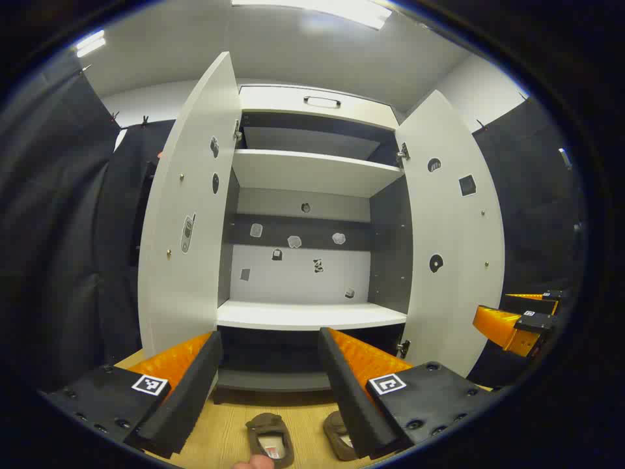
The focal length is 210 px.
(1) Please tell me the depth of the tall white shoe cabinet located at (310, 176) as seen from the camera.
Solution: 64.7 cm.
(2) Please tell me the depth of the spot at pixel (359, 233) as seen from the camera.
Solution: 84.8 cm.
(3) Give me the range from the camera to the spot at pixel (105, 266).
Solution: 63.3 cm.
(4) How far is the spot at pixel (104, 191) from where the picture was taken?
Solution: 64.0 cm.
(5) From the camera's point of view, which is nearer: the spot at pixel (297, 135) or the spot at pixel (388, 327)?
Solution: The spot at pixel (388, 327).
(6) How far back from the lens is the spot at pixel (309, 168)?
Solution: 58.5 cm.
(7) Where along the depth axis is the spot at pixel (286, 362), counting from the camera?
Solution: 50.5 cm.
